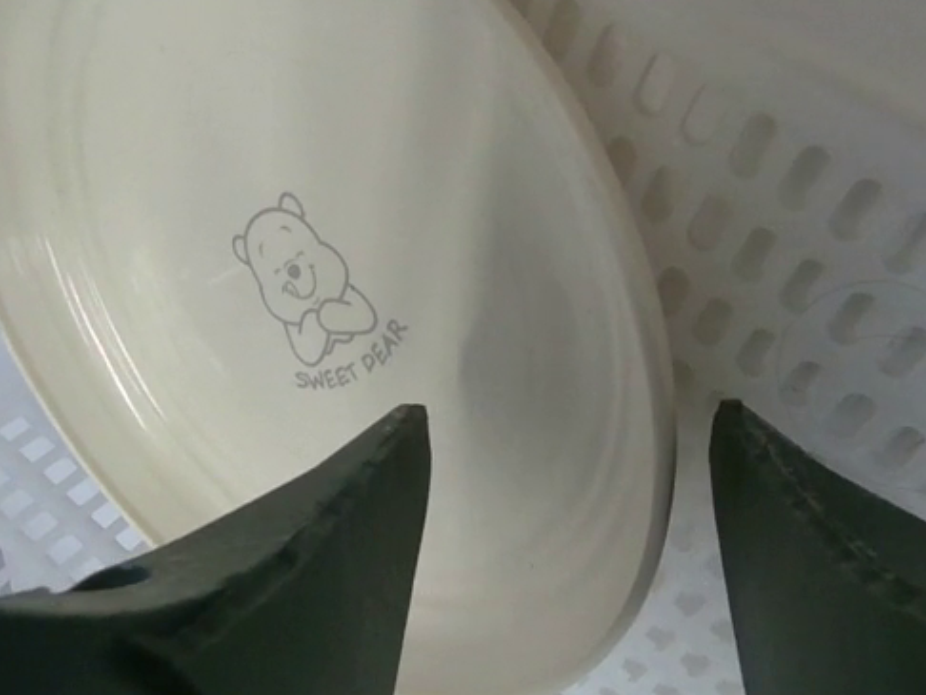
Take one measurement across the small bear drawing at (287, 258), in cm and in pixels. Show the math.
Actual size ≈ 3.6 cm
Edge pixels: (258, 212), (342, 344)
Size in the image = √((342 - 258)² + (344 - 212)²) = 156 px
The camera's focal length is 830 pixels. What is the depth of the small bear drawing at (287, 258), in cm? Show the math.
Depth = focal length · actual size / size in the image = 830 · 3.6 / 156 = 19.2 cm
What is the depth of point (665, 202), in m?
0.143
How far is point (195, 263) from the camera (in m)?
0.211
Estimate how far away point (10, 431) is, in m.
0.242
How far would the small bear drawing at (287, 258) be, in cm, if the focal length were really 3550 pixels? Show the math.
Depth = focal length · actual size / size in the image = 3550 · 3.6 / 156 = 81.9 cm
